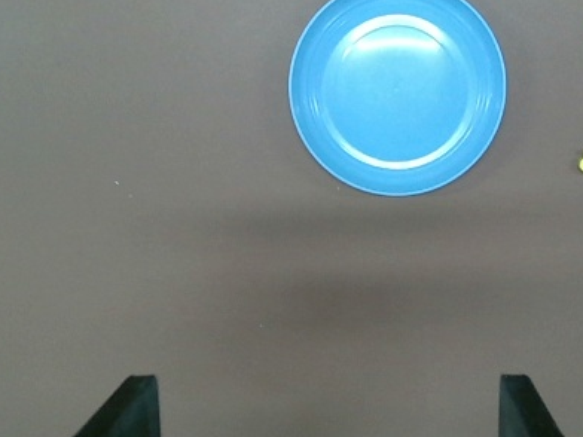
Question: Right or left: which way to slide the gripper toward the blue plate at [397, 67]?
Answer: right

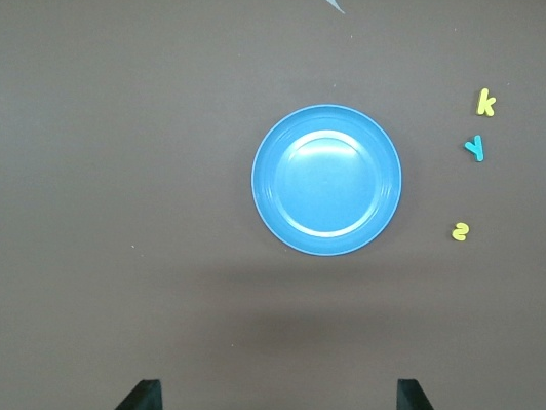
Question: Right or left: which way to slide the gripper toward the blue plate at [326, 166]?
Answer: right

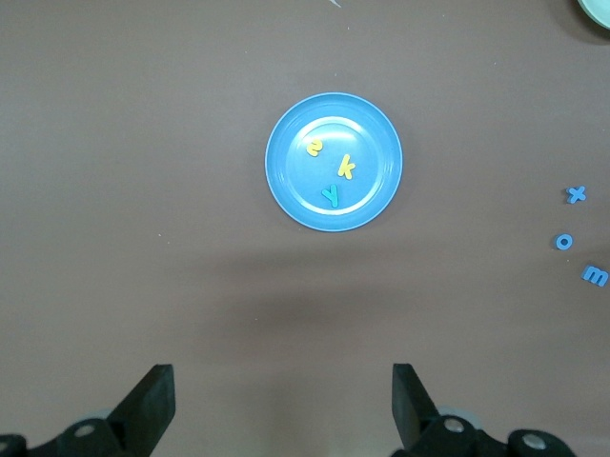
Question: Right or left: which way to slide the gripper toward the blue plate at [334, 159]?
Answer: right

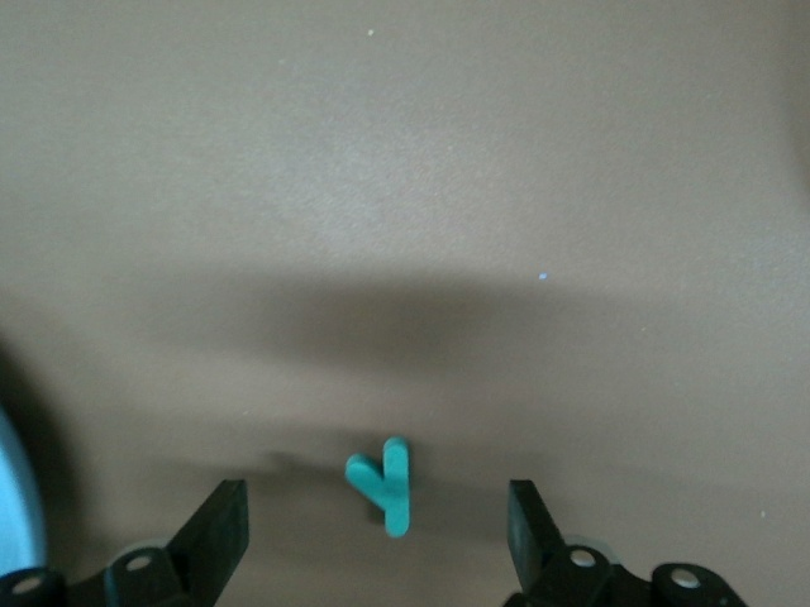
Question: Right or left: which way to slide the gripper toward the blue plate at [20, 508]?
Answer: left

